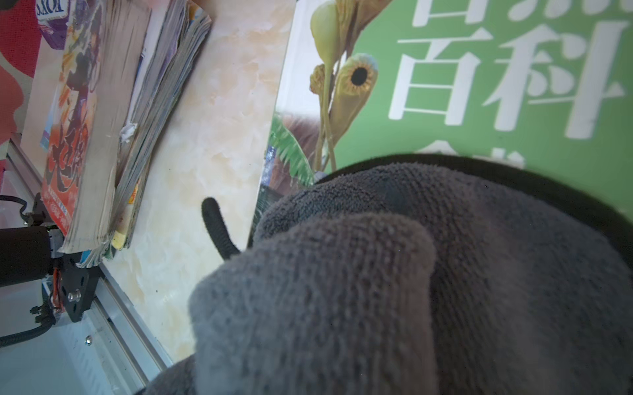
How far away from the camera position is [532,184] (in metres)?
0.075

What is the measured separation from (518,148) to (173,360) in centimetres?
27.4

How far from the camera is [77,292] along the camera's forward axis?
25.4 centimetres

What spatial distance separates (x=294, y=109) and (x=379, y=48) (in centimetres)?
4.7

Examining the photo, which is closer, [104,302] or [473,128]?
[473,128]

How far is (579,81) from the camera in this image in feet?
0.232

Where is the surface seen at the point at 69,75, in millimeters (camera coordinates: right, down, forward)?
(-258, -114, 231)

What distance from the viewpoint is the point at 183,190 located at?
196mm

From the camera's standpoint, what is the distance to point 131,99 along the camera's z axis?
18.9 cm

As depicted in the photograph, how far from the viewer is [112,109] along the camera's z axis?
182mm

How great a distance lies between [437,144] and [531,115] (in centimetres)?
2.9

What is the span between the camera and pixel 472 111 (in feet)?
0.273

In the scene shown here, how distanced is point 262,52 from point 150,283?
0.723 feet

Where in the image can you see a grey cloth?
(411, 273)

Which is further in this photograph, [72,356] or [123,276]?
[72,356]

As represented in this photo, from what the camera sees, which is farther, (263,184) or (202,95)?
(202,95)

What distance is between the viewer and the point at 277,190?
120 mm

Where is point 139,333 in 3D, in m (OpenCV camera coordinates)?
(-0.174, 0.130, 0.218)
